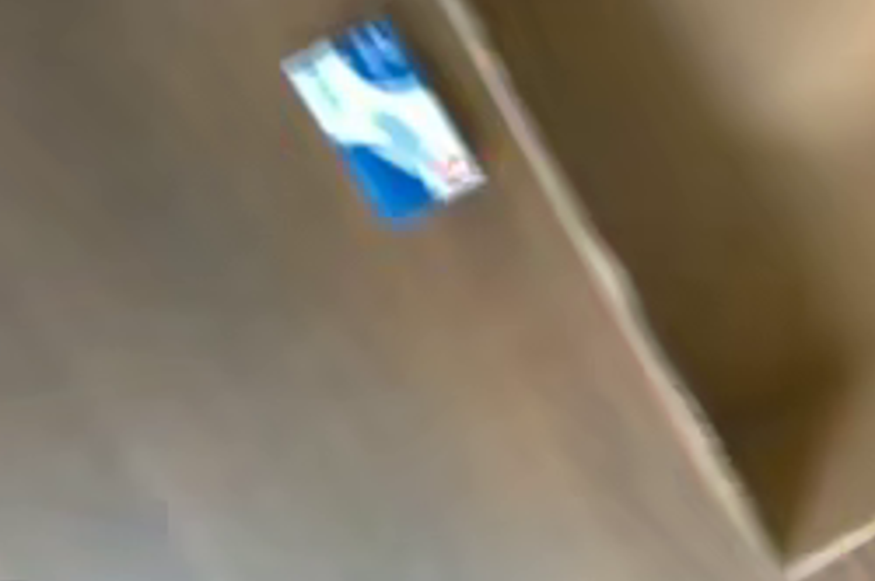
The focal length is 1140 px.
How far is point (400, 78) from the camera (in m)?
0.322
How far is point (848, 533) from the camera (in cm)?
26.9
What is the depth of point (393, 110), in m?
0.322
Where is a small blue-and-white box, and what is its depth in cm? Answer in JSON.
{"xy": [355, 75], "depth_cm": 32.0}
